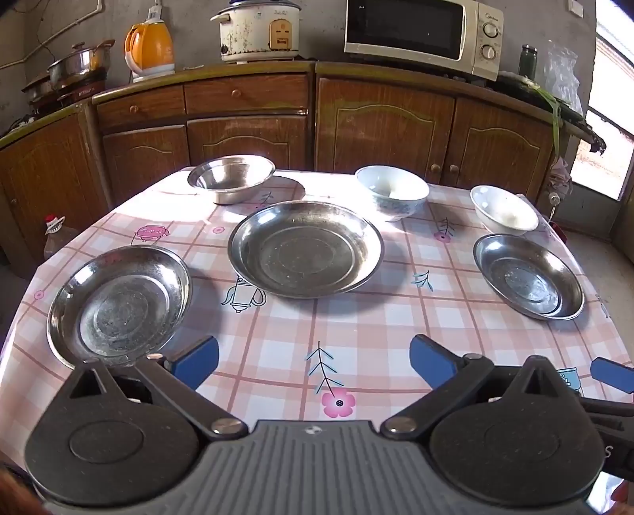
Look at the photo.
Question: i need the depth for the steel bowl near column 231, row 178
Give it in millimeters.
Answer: approximately 568 mm

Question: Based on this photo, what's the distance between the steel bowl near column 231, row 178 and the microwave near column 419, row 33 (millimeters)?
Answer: approximately 657 mm

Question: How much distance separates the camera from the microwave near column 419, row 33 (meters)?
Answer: approximately 0.58 m

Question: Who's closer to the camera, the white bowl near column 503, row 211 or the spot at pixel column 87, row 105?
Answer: the white bowl near column 503, row 211

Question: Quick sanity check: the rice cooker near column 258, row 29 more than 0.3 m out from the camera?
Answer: yes

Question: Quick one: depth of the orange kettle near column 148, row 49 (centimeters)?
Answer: approximately 68 cm

